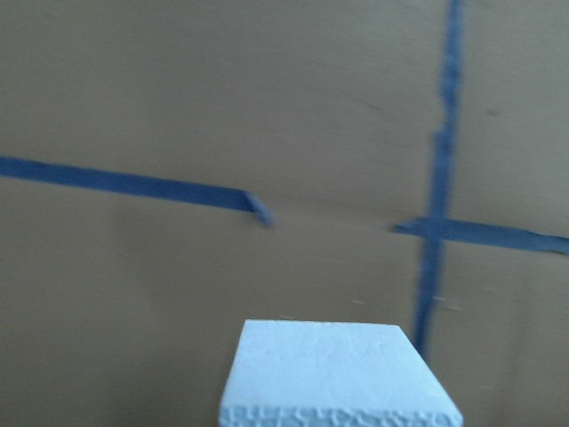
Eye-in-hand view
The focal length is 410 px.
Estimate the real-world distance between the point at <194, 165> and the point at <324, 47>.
~8.5 cm
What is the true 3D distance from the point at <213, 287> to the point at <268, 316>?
~3.0 cm
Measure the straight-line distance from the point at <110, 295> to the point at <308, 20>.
~16.5 cm
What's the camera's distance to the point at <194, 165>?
~20.0 cm
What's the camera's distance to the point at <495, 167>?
~19.7 cm
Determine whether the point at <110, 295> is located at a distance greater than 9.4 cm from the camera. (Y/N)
Y
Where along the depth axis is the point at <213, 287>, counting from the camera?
~20.1 cm
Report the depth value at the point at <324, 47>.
~19.7 cm
